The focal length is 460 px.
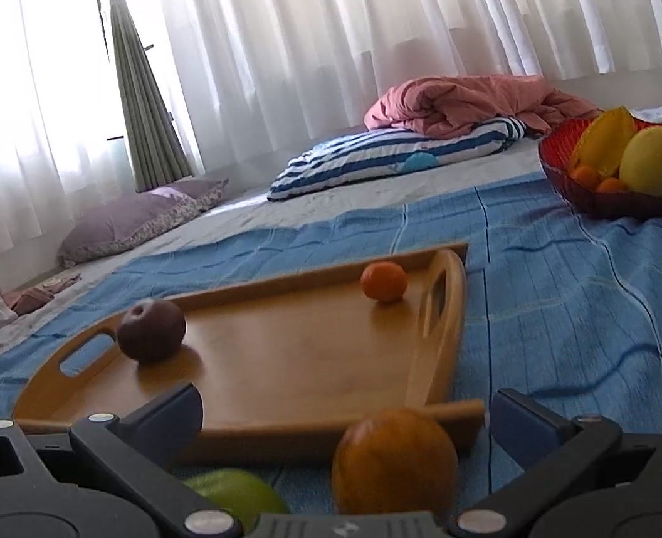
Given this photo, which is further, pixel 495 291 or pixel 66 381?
pixel 66 381

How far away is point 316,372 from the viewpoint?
30.3cm

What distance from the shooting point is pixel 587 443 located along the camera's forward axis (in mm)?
73

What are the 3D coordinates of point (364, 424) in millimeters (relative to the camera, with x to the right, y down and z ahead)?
(12, 58, 169)

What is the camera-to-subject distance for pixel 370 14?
1563 mm

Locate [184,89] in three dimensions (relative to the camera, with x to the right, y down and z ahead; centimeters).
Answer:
(-62.7, -76.3, 182.5)

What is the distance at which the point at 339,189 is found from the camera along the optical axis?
1223 millimetres

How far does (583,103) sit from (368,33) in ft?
2.707

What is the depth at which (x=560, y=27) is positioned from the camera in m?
1.398

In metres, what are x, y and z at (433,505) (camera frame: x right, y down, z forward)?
(0.036, 0.083, 0.147)

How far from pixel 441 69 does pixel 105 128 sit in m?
1.355

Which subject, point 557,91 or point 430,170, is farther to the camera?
point 557,91

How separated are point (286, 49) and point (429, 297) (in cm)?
162.4

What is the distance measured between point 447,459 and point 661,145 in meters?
0.414

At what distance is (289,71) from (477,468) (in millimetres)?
1780

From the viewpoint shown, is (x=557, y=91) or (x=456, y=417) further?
(x=557, y=91)

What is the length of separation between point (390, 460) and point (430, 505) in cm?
2.2

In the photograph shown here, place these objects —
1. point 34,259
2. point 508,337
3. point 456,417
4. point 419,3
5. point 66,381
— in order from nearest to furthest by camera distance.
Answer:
point 456,417 → point 508,337 → point 66,381 → point 34,259 → point 419,3

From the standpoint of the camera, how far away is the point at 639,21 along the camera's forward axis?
1.280 meters

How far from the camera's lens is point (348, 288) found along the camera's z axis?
43.4 centimetres

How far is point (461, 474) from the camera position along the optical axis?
182 mm

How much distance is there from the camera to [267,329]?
15.60 inches

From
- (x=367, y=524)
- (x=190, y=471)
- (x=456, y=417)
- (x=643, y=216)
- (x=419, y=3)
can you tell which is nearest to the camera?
(x=367, y=524)
